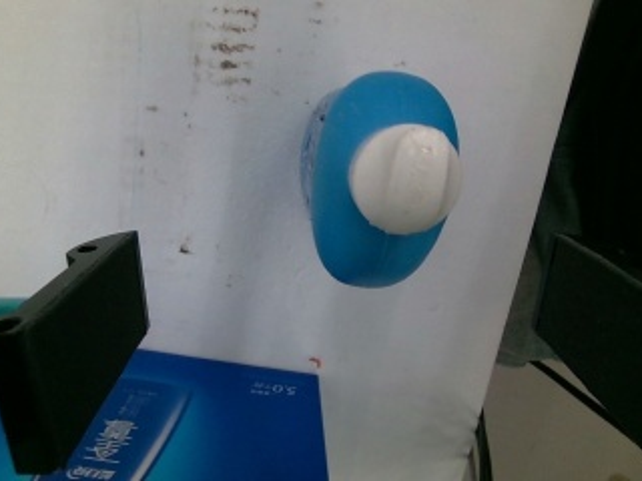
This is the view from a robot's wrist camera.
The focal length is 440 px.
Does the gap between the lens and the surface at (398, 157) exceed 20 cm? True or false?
False
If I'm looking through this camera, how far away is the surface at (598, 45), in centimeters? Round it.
36 cm
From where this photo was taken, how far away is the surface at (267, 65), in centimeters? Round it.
30 cm
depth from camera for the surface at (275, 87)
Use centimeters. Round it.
30 cm
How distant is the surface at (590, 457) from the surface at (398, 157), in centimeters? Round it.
142 cm
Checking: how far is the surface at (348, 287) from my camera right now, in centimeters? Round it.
34 cm
